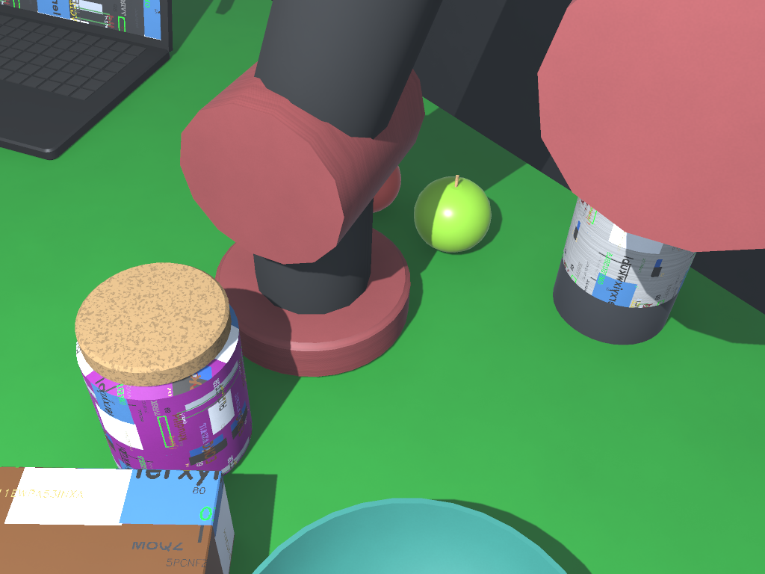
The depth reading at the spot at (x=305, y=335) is 52.7 centimeters.
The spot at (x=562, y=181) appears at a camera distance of 78.0 centimeters.
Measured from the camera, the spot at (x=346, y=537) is 41.5 centimeters away.
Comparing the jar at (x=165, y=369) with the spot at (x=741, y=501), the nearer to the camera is the jar at (x=165, y=369).
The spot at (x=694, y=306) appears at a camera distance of 61.0 centimeters.
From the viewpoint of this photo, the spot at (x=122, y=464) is 46.8 centimeters away.
